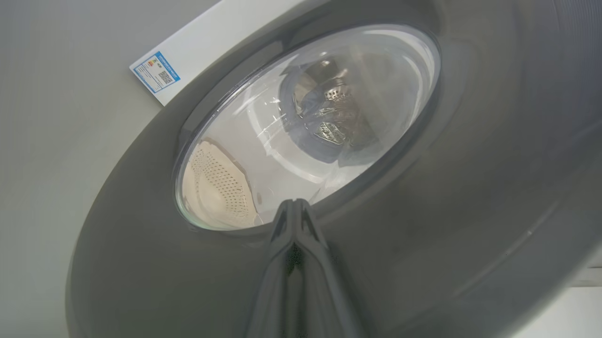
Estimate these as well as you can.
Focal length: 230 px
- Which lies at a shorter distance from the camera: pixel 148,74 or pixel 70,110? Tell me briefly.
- Pixel 70,110, it seems.
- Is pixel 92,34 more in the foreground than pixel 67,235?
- no
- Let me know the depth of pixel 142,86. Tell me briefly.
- Looks like 22.2 inches.
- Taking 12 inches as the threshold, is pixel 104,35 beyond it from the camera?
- yes
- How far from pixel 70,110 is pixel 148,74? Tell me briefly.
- approx 7.0 inches
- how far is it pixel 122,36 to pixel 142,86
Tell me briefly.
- Somewhere around 4.9 inches.
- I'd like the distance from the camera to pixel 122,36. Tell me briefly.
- I'd say 20.9 inches.
